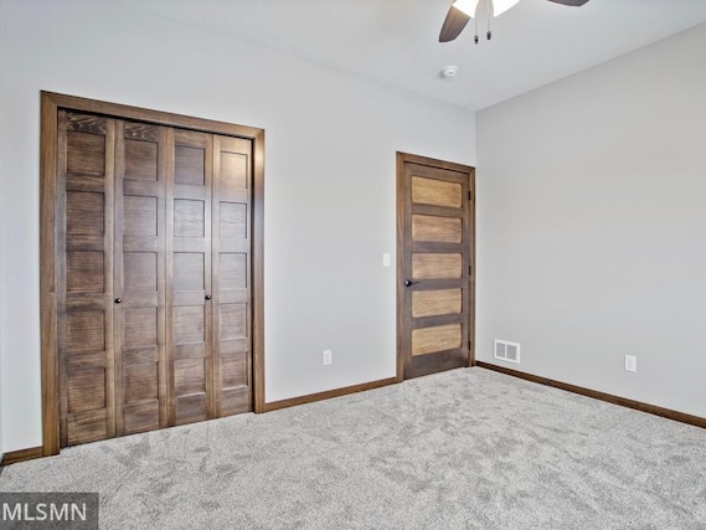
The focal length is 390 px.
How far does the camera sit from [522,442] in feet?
7.92

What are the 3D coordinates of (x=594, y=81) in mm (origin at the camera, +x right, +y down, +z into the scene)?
(2021, -1533, 3241)

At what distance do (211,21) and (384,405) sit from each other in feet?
9.89

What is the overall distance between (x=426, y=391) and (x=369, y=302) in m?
0.92

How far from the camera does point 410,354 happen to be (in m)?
3.75

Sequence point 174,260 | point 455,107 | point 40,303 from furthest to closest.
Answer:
point 455,107 → point 174,260 → point 40,303

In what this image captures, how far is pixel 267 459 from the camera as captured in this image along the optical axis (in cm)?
222

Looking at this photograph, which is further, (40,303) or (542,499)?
(40,303)

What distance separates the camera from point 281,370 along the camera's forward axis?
3.02m

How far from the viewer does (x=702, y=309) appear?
2652 millimetres

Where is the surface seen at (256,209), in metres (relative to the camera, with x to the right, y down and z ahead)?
(-0.71, -0.41, 2.89)

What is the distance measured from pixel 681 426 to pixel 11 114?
15.1 feet

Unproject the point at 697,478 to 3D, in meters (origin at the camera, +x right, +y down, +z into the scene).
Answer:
(1.79, 1.11, 2.01)

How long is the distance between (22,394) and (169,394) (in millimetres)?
770

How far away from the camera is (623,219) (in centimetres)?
306

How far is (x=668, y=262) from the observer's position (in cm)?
281

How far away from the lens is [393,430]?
2603 mm

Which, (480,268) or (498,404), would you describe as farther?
(480,268)

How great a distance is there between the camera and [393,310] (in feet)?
11.9

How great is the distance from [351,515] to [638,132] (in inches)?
130

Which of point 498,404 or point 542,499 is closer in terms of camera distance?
point 542,499

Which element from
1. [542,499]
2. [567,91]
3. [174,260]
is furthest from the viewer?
[567,91]

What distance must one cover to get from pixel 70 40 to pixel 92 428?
234 centimetres
